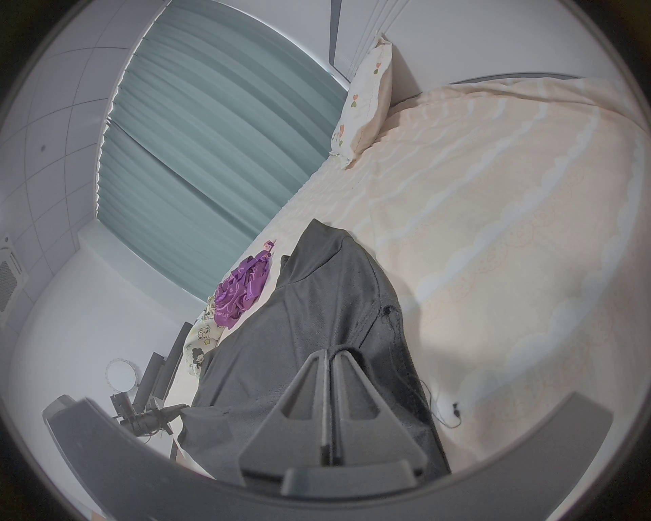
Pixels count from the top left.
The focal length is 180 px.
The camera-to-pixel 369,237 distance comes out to 21.9 centimeters.
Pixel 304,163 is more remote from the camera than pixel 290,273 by 111.5 centimeters.
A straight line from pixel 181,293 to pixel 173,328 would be 55.7 centimeters long.
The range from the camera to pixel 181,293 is 226.3 centimeters.
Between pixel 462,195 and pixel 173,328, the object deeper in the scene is pixel 173,328.
